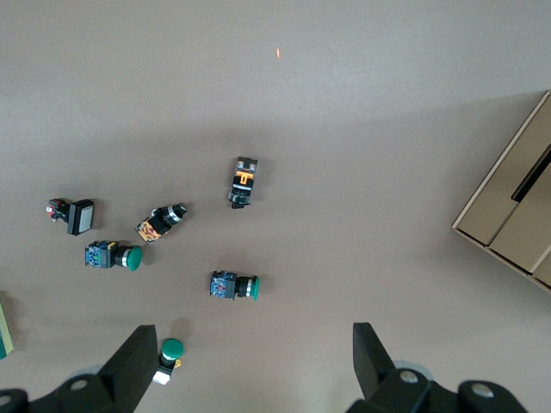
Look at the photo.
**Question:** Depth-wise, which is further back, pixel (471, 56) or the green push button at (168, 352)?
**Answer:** My answer is the green push button at (168, 352).

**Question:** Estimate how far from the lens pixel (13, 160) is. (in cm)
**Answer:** That's 49.8 cm.

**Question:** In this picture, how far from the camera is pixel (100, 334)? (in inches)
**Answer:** It's roughly 23.1 in from the lens.

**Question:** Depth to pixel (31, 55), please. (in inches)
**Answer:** 18.1 in or so.

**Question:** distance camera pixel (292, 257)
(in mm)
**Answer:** Close to 553 mm.

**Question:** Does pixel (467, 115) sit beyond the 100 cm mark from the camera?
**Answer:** Nope.

